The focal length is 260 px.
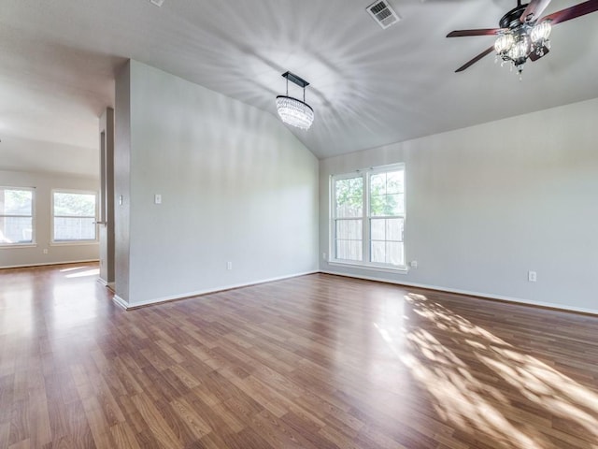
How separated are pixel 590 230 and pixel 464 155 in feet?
5.63

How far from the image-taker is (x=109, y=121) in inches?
179

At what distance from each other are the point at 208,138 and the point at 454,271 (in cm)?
433

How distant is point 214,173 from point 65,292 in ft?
9.88

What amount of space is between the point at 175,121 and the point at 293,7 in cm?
215

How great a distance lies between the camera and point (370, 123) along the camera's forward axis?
4.41 meters

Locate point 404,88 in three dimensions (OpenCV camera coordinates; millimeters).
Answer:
(1423, -1840, 3535)

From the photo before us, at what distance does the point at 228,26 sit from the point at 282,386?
327 centimetres

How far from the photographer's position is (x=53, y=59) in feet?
10.3

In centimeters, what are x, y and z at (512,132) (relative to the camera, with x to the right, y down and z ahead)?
(296, -127, 362)

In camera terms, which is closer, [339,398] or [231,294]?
[339,398]

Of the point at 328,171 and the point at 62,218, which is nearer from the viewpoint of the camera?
the point at 328,171

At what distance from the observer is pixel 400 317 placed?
118 inches

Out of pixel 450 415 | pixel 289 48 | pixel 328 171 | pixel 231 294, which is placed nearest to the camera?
pixel 450 415

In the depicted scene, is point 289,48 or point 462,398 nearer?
point 462,398

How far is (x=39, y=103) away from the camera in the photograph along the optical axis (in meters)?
4.24

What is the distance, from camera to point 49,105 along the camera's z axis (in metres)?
4.32

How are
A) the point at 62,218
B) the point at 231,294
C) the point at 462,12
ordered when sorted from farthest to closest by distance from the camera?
the point at 62,218 > the point at 231,294 > the point at 462,12

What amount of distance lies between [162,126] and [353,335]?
3518mm

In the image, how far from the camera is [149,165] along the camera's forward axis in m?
3.43

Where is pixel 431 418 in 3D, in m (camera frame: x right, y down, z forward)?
(0.72, 1.06, 1.42)

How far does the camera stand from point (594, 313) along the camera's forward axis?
3.06 metres

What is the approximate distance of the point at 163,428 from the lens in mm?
1348
